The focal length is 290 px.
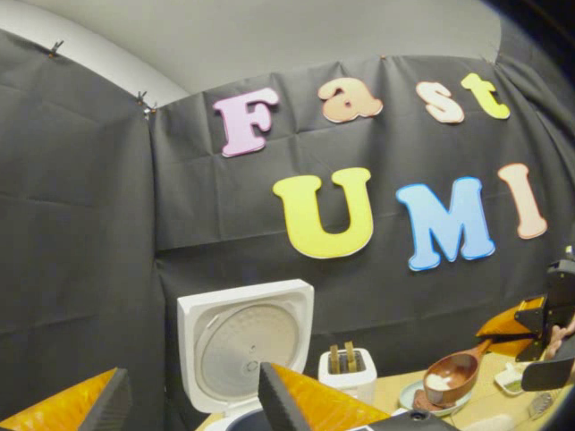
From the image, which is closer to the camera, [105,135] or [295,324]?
[295,324]

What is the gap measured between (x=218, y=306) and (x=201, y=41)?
2770 millimetres

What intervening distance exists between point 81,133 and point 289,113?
0.841 m

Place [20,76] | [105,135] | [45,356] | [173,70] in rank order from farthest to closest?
[173,70] → [105,135] → [20,76] → [45,356]

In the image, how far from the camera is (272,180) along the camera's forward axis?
108.1 cm

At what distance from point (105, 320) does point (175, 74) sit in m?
2.901

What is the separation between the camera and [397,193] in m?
0.971

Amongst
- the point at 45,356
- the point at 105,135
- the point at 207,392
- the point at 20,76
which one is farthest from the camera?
the point at 105,135

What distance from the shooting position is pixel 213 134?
1.207 m

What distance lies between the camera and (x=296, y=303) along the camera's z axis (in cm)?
48.7

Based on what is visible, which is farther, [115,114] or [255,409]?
[115,114]

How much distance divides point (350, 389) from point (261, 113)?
45.47 inches

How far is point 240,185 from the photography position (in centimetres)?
110.2

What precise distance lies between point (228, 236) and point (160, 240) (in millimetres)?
314

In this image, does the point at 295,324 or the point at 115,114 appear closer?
the point at 295,324

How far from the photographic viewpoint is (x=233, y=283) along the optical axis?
99.7 cm

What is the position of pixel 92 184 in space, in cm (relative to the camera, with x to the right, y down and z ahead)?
(-68.0, -14.4, 84.1)

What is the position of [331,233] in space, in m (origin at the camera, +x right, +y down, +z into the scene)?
(0.155, 0.068, 0.990)

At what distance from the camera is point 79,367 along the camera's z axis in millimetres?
567

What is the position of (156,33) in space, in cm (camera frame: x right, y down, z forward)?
(-96.9, -195.9, 193.5)

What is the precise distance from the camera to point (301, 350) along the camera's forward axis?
50.0 cm

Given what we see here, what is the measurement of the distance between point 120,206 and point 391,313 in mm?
1087

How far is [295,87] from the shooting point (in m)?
1.188
